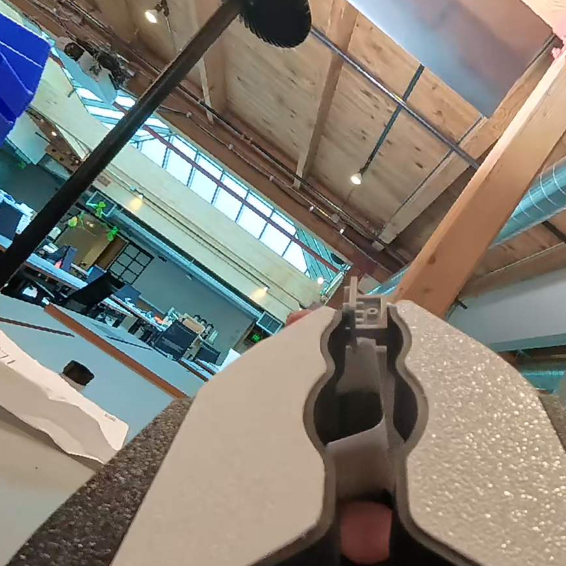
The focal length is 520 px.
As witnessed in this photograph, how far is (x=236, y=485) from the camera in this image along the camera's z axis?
76 millimetres

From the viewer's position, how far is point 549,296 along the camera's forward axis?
12.998ft

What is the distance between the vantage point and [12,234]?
506.2 cm

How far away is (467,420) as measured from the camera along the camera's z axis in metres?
0.083

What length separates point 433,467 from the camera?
7.5 centimetres

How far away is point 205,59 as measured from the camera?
5492 mm

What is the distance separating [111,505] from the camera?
76mm
